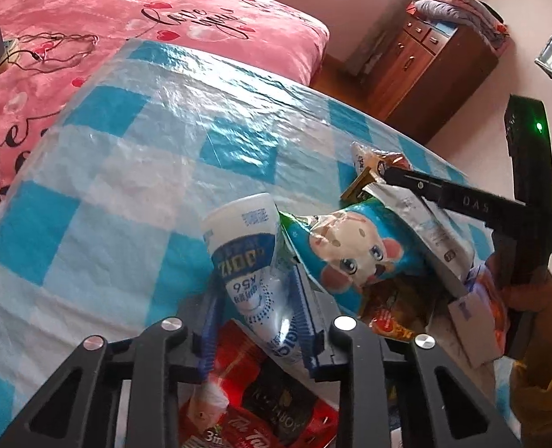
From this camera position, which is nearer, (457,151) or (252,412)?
(252,412)

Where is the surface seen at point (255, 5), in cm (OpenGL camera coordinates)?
(-6.8, 91.3, -84.0)

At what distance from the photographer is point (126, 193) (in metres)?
0.136

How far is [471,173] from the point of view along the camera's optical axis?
94.5cm

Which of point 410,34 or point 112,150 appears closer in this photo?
point 112,150

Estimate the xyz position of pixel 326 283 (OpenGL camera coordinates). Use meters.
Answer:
(0.025, -0.029, -0.129)

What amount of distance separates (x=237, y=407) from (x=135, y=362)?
0.054 metres

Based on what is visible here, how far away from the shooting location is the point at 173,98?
0.191 m

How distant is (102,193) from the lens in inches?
5.06

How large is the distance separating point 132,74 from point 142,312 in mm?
205

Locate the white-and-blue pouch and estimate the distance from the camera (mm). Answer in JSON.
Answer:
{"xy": [250, 266], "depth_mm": 104}

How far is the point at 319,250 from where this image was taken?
0.434 ft

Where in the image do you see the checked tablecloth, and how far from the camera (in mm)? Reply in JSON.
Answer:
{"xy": [124, 166], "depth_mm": 144}

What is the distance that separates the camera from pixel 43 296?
0.089 m

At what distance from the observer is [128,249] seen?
122mm

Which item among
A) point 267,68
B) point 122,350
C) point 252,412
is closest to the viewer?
point 122,350

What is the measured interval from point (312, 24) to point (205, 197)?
117.4 centimetres

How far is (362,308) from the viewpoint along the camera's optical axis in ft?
0.450

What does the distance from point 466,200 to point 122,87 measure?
27.6 cm
